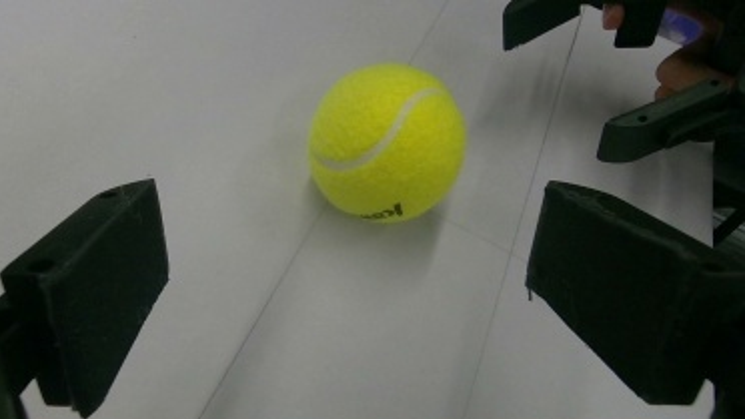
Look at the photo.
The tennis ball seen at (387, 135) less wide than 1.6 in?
No

